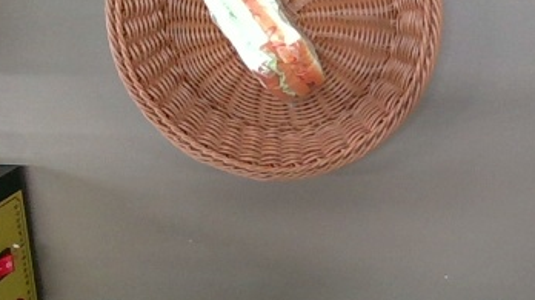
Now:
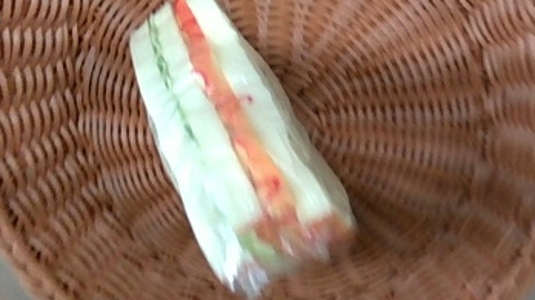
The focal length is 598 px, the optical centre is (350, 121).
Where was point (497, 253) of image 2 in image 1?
[401, 82]
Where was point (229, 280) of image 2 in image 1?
[257, 68]
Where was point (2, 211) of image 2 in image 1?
[133, 73]
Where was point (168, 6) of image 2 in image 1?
out of view
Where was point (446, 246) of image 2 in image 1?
[378, 86]
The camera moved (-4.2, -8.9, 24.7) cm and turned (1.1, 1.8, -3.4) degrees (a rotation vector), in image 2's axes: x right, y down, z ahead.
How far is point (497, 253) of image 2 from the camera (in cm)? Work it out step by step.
Same point in image 1: (401, 82)
Lens distortion: small
With the camera's turn undone = (401, 82) rotated by (-1.1, -1.8, 3.4) degrees = (384, 96)
Shift in y = 96 - 253 = -157 px
Pixels from centre = 96 - 121 = -25 px
Depth = (focal length · move down - pixels from centre · move ahead) / shift = (598 · (-8.9) - (-25) · 24.7) / (-157) = (-5322.2 - (-617.5)) / (-157) = -4704.7 / (-157) = 30.0 cm
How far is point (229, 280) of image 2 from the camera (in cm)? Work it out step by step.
Same point in image 1: (257, 68)
Lens distortion: small
With the camera's turn undone = (257, 68) rotated by (-1.1, -1.8, 3.4) degrees = (241, 73)
Shift in y = 73 - 280 = -207 px
Pixels from centre = 73 - 121 = -48 px
Depth = (focal length · move down - pixels from centre · move ahead) / shift = (598 · (-8.9) - (-48) · 24.7) / (-207) = (-5322.2 - (-1185.6)) / (-207) = -4136.6 / (-207) = 20.0 cm
